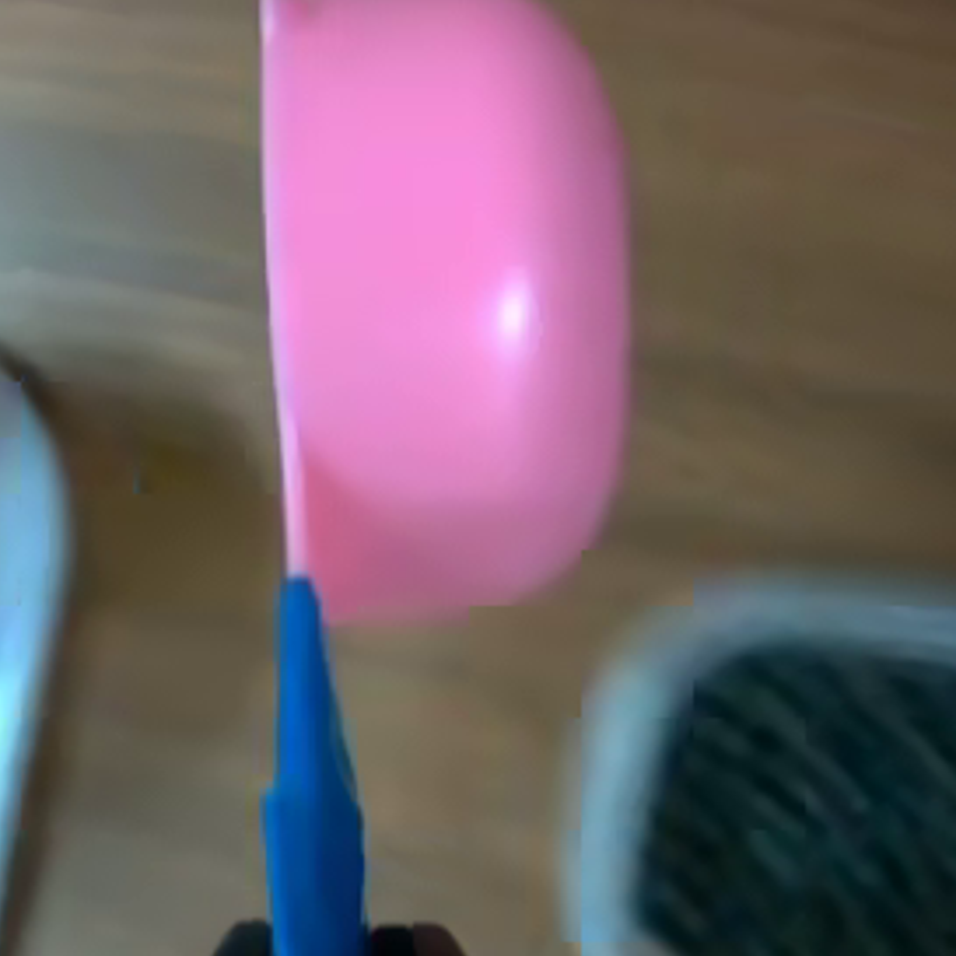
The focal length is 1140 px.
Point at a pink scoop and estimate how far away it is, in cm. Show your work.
Pixel: (442, 285)
Edges: (272, 300), (629, 284)
Size in the image = sqrt((629 - 272)**2 + (300 - 284)**2) = 357 px
Physical size ~ 4.2 cm
Distance from the camera = focal length * physical size / size in the image = 1140 * 4.2 / 357 = 13.4 cm
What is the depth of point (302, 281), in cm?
12.7
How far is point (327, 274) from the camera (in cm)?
12.7
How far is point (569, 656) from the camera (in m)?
0.337
